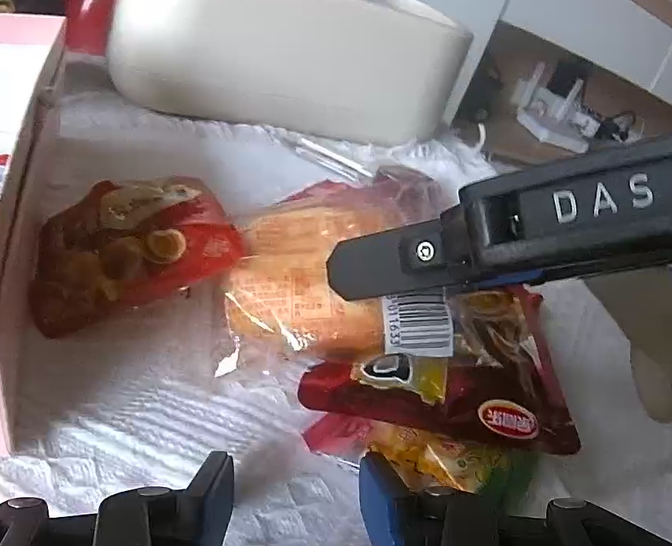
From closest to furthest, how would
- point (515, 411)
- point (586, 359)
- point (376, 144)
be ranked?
point (515, 411) < point (586, 359) < point (376, 144)

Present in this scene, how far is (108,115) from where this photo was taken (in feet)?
1.042

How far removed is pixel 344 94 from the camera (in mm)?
365

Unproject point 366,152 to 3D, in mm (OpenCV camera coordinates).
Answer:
(21, -79, 383)

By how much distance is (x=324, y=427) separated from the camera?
183 mm

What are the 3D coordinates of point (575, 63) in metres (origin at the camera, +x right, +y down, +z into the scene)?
(0.743, -0.655, 1.631)

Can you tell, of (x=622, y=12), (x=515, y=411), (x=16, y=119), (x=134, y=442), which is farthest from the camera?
(x=622, y=12)

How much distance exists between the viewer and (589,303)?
0.340m

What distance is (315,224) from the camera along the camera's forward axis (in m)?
0.219

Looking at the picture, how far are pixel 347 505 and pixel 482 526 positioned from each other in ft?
0.305

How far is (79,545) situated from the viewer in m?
0.082

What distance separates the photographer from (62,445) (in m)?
0.153

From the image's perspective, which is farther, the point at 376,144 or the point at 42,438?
the point at 376,144

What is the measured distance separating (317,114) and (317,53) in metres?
0.042

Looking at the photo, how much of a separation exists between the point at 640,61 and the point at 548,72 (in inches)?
13.35

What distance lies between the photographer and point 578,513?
87 millimetres

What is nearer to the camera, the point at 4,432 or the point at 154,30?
the point at 4,432

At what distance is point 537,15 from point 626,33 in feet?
0.951

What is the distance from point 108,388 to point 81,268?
0.050 meters

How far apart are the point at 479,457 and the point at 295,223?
0.349 feet

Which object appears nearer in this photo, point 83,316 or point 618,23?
point 83,316

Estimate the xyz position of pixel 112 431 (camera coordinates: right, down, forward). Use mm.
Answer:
(-67, 47, 164)

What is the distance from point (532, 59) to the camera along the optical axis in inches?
61.81
